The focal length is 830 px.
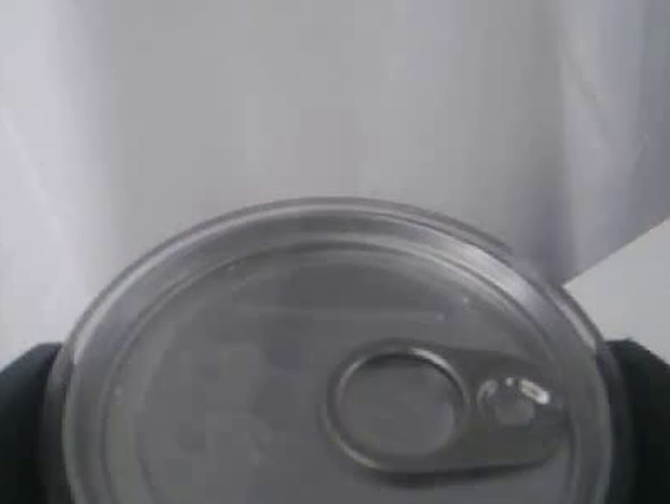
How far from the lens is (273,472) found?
0.274 feet

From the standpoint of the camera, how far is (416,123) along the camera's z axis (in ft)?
2.174

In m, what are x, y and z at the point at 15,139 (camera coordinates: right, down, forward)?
(-0.188, -0.067, 0.485)

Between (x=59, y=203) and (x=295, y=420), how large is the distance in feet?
1.507

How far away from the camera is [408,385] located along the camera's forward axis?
9.9 centimetres

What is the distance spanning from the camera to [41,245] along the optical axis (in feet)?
1.714

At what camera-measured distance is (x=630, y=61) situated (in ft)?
2.526

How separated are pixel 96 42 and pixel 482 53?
1.066 feet

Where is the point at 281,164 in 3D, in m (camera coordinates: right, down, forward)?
(-0.039, -0.064, 0.603)

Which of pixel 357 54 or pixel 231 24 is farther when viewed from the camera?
pixel 357 54

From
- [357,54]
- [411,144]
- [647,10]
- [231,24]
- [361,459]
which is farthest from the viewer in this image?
[647,10]

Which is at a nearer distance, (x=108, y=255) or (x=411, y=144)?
(x=108, y=255)

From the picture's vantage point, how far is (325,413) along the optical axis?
9.6cm

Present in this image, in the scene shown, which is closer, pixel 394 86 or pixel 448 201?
pixel 394 86

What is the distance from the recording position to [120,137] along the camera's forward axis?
1.709ft

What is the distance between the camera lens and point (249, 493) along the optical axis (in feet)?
0.262

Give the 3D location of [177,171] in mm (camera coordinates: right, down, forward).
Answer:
(-106, -55, 555)

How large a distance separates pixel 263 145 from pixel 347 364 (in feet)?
1.609

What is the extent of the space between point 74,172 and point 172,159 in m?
0.065

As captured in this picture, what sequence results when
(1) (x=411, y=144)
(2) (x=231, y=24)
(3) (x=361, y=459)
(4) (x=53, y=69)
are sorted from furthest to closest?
(1) (x=411, y=144), (2) (x=231, y=24), (4) (x=53, y=69), (3) (x=361, y=459)

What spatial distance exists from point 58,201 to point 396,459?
470 mm

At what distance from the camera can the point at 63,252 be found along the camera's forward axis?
20.98 inches

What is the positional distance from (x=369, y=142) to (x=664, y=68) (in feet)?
1.118
